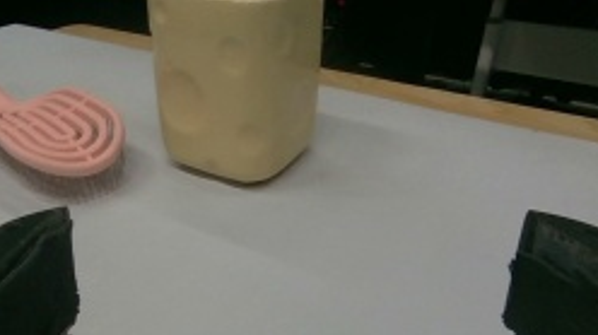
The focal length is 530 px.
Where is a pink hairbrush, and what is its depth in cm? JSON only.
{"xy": [56, 133], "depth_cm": 31.9}
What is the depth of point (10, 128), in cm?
32.4
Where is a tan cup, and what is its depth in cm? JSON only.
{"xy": [237, 15], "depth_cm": 26.0}
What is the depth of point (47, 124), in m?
0.33
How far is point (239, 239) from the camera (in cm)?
27.6
